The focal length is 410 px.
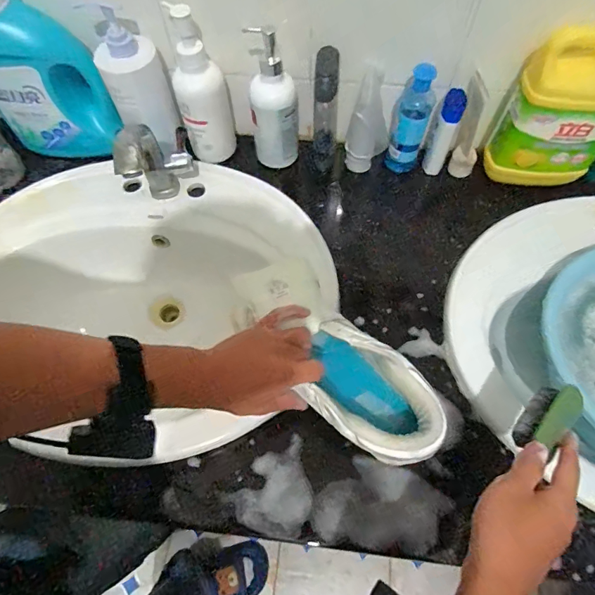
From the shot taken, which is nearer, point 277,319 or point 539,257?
point 277,319

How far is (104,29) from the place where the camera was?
21.07 inches

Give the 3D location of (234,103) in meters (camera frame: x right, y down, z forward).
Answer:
(-0.097, -0.298, 0.632)

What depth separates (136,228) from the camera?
24.74 inches

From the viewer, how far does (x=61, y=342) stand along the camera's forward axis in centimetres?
31.2

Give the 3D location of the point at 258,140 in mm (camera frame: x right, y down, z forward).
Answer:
(-60, -243, 637)

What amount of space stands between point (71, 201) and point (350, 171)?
1.443 ft

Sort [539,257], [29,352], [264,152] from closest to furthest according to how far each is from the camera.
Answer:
[29,352] → [539,257] → [264,152]

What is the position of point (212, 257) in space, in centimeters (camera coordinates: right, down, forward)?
(-13.4, -6.4, 65.3)

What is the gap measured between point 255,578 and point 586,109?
4.002 feet

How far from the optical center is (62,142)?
2.173 feet

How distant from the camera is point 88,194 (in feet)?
2.112

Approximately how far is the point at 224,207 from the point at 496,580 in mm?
526

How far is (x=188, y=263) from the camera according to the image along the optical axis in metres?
0.676

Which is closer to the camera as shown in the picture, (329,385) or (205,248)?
(329,385)

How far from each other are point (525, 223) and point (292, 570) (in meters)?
1.046

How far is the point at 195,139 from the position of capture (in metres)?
0.629

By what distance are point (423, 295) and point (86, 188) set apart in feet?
1.758

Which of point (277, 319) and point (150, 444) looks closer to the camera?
point (150, 444)

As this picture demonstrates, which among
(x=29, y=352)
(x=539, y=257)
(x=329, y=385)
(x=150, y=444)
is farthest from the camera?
(x=539, y=257)

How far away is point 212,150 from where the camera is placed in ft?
2.193

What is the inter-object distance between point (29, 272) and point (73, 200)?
132 mm

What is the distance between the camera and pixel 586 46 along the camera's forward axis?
463 mm
